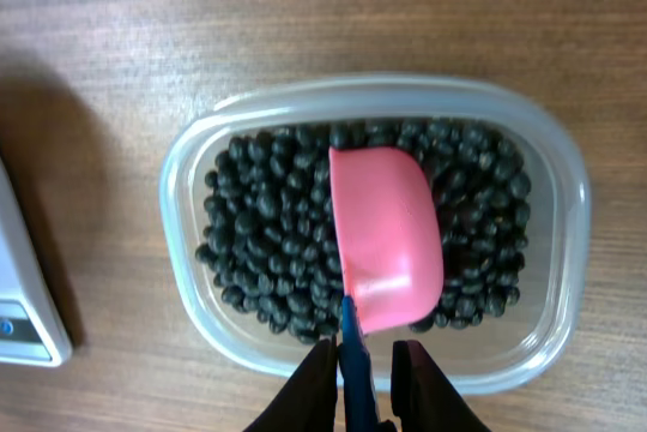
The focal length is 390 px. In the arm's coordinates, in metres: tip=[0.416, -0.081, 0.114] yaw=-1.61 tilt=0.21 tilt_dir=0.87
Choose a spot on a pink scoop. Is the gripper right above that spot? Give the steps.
Pink scoop: at (386, 221)
Spot straight below the gripper: (389, 284)
Error right in the picture ≈ -0.003 m
Error up in the picture ≈ 0.019 m
Picture right, in the arm's axes = (cos(yaw), sin(yaw)) = (cos(-1.61), sin(-1.61)) = (-0.039, -0.999)
Picture up, in the arm's axes = (-sin(yaw), cos(yaw)) = (0.999, -0.039)
Move = error right × picture right + error up × picture up = -0.003 × (-0.039, -0.999) + 0.019 × (0.999, -0.039) = (0.019, 0.002) m
Goal = tip + move = (0.416, -0.081) + (0.019, 0.002) = (0.435, -0.079) m
Distance to move = √(0.019² + 0.002²) = 0.019 m
Lined up (within 0.02 m)? 0.019 < 0.02, so yes
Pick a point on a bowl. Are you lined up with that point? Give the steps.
Bowl: at (495, 355)
Spot straight below the gripper: (389, 284)
Error right in the picture ≈ 0.041 m
Error up in the picture ≈ -0.037 m
Picture right, in the arm's axes = (cos(yaw), sin(yaw)) = (cos(-1.61), sin(-1.61)) = (-0.039, -0.999)
Picture up, in the arm's axes = (-sin(yaw), cos(yaw)) = (0.999, -0.039)
Move = error right × picture right + error up × picture up = 0.041 × (-0.039, -0.999) + (-0.037) × (0.999, -0.039) = (-0.039, -0.040) m
Goal = tip + move = (0.416, -0.081) + (-0.039, -0.040) = (0.377, -0.121) m
Distance to move = √((-0.039)² + (-0.040)²) = 0.056 m
Lined up (within 0.02 m)? 0.056 ≥ 0.02, so no
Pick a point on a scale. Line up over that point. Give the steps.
Scale: at (29, 336)
Spot straight below the gripper: (389, 284)
Error right in the picture ≈ -0.272 m
Error up in the picture ≈ -0.107 m
Picture right, in the arm's axes = (cos(yaw), sin(yaw)) = (cos(-1.61), sin(-1.61)) = (-0.039, -0.999)
Picture up, in the arm's axes = (-sin(yaw), cos(yaw)) = (0.999, -0.039)
Move = error right × picture right + error up × picture up = -0.272 × (-0.039, -0.999) + (-0.107) × (0.999, -0.039) = (-0.096, 0.276) m
Goal = tip + move = (0.416, -0.081) + (-0.096, 0.276) = (0.320, 0.195) m
Distance to move = √((-0.096)² + 0.276²) = 0.292 m
Lined up before moving (within 0.02 m)? 0.292 ≥ 0.02, so no
